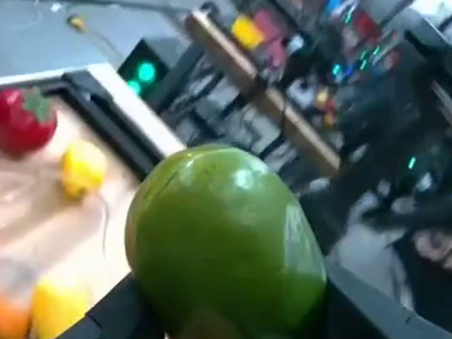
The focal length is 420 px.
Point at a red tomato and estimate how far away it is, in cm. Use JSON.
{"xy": [21, 114], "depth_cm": 41.4}
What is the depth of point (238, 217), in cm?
8.2
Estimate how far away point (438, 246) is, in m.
3.63
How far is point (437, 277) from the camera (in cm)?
367.8
